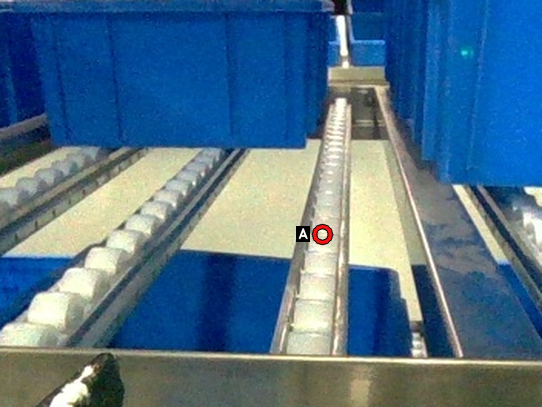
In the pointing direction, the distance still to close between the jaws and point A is 320 mm.
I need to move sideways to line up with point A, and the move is 10 mm left.
